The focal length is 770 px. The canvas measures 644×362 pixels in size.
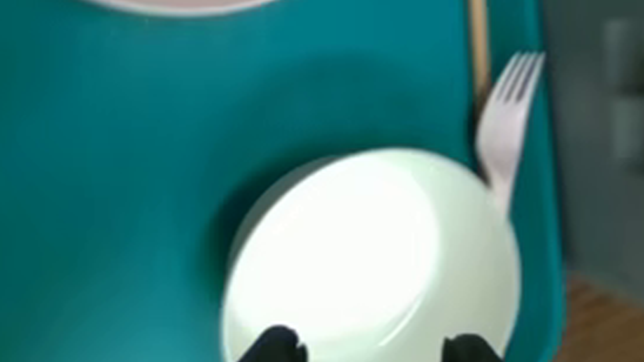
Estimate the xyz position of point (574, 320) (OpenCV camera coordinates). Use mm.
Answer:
(128, 70, 387)

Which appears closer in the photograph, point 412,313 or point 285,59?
point 285,59

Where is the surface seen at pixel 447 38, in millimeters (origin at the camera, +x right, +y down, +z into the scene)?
(55, -62, 324)

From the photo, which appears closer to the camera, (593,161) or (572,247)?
(593,161)

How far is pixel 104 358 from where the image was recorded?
313 millimetres

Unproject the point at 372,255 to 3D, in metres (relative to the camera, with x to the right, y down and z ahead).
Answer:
(0.022, 0.031, 0.332)

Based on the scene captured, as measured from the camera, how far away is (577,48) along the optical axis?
308 mm

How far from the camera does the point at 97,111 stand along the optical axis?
288 millimetres

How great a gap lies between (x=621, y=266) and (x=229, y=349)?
0.166m

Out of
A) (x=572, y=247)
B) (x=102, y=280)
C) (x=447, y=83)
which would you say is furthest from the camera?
(x=572, y=247)

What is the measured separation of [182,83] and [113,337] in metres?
0.102

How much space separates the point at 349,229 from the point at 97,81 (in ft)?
0.383

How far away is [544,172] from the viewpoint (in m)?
0.339

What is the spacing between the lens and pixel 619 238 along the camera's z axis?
1.046ft

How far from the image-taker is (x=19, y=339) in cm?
30.1

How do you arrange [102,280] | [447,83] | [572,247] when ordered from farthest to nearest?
[572,247] > [447,83] > [102,280]

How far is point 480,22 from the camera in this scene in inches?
12.75

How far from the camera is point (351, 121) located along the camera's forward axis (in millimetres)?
320

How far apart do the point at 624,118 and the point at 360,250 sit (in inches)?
4.76

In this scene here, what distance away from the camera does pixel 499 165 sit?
33.0 cm

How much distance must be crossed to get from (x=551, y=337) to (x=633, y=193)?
9.2cm

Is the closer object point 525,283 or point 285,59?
point 285,59

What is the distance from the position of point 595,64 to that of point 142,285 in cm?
20.1
